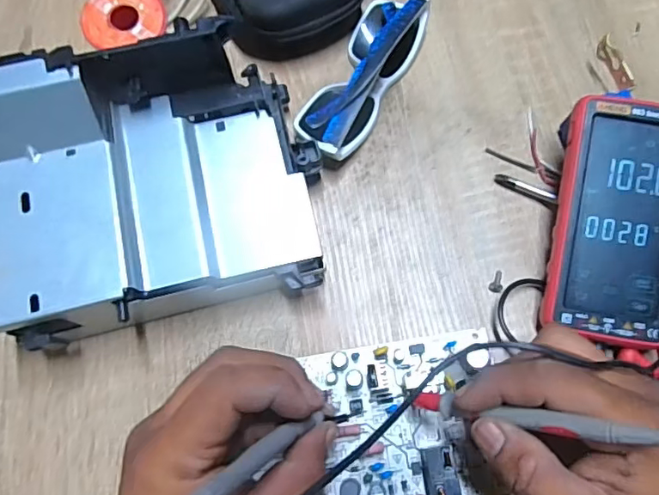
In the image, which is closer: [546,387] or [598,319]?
[546,387]

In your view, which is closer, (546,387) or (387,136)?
(546,387)

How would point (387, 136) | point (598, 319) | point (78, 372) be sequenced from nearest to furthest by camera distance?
point (598, 319) → point (78, 372) → point (387, 136)

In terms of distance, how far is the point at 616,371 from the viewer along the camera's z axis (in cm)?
24.6

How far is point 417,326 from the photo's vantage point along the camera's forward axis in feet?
1.102

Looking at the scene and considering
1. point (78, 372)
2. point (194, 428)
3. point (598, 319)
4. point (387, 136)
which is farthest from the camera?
point (387, 136)

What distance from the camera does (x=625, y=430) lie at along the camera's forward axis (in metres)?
0.204

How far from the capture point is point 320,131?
0.354m

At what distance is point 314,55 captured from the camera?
1.339 ft

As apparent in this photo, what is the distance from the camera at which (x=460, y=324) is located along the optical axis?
0.335m

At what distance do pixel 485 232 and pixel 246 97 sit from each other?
180mm

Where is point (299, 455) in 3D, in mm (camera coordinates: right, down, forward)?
(-14, 101, 258)

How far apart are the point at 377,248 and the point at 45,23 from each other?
319mm

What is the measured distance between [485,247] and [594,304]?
7.8 cm

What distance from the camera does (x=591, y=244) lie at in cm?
31.2

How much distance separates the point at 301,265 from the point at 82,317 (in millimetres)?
139

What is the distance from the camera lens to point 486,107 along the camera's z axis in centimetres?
38.4

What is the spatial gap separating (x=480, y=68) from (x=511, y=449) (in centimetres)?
28.1

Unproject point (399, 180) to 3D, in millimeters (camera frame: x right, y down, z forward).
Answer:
(50, -46, 369)

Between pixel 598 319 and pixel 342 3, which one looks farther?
pixel 342 3

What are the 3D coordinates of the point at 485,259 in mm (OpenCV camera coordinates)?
(105, 8, 348)

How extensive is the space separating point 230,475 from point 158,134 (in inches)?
8.44

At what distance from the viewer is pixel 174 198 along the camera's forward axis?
331 millimetres
